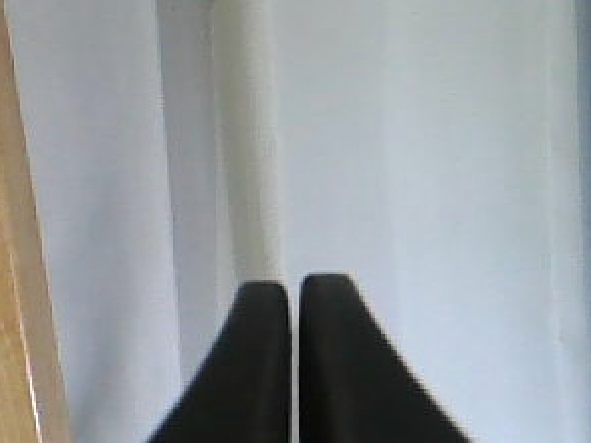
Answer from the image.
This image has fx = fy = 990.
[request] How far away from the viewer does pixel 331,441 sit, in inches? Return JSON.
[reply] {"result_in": 3.6}
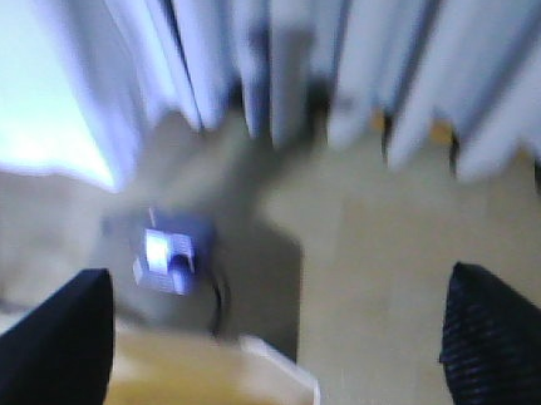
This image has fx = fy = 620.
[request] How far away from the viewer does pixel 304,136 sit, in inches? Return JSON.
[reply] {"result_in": 45.4}
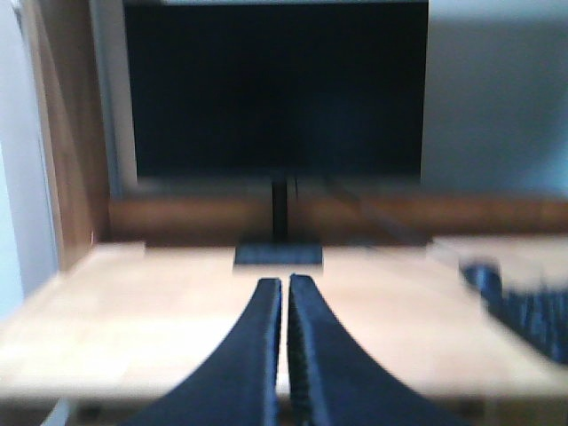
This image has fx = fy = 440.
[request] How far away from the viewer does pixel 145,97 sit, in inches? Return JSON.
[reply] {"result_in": 31.7}
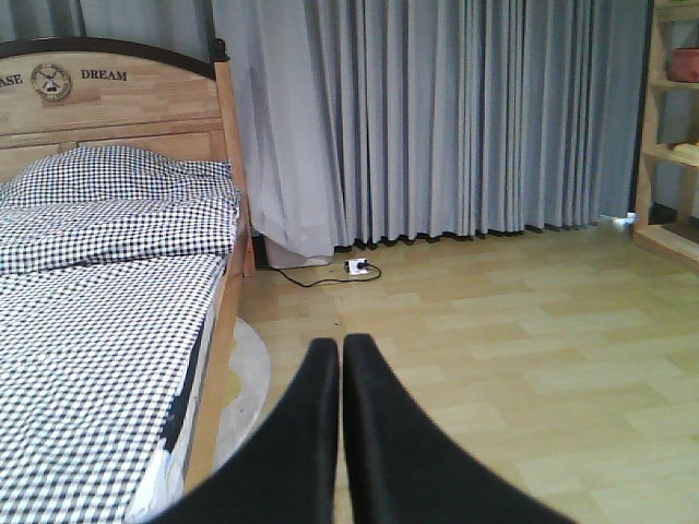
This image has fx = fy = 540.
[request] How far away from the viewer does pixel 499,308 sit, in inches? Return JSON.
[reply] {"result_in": 89.0}
